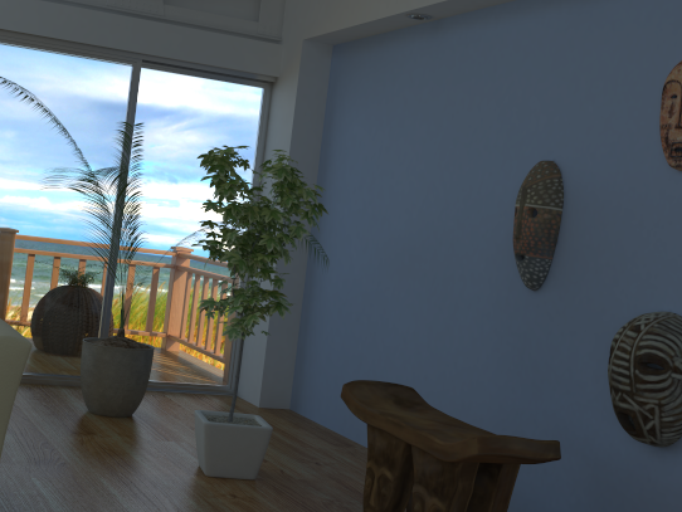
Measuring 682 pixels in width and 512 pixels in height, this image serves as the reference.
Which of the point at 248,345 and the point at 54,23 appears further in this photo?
the point at 248,345

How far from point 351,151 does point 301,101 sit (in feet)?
1.75

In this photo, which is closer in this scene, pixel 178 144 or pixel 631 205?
pixel 631 205

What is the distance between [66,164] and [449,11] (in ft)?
8.00

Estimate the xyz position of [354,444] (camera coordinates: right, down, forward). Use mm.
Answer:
(64, 976, 5868)

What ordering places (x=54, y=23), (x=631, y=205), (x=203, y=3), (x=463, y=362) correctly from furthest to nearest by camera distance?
(x=203, y=3), (x=54, y=23), (x=463, y=362), (x=631, y=205)

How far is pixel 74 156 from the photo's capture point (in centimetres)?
642

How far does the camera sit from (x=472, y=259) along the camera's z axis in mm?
5122

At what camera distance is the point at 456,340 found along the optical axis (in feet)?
17.0

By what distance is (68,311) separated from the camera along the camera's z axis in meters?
6.47

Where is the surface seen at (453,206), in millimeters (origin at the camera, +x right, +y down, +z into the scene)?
(525, -233, 5309)

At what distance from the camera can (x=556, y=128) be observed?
466 centimetres

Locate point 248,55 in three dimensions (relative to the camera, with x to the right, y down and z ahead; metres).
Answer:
(-0.57, -1.23, 6.77)

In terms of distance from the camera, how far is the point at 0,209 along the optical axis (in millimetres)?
6253

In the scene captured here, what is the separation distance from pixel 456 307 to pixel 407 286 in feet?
1.55

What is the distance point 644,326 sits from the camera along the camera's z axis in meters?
3.91

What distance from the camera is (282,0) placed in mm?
6895

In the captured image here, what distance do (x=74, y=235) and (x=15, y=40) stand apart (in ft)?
3.87

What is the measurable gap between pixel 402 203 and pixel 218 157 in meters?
1.51

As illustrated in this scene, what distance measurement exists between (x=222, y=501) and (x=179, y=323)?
2.63m

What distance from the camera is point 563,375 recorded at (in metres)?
4.48

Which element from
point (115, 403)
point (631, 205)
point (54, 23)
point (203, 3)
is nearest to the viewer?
point (631, 205)

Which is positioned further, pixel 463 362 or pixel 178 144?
pixel 178 144
